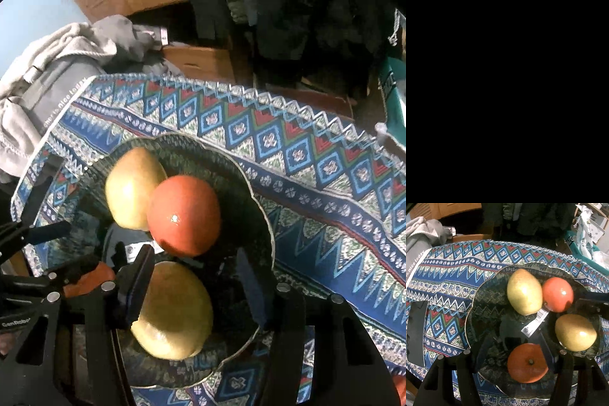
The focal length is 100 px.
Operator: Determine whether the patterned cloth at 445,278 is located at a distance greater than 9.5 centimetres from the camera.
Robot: Yes
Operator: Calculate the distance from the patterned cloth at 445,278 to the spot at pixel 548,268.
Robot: Approx. 23.8 centimetres
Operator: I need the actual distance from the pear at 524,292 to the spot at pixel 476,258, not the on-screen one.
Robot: Approx. 15.9 centimetres
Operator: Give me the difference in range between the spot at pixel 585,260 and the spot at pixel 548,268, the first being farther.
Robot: Approx. 14.4 centimetres
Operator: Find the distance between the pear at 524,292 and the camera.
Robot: Approx. 13.9 centimetres
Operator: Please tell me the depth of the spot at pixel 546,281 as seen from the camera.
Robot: Approx. 15.7 centimetres
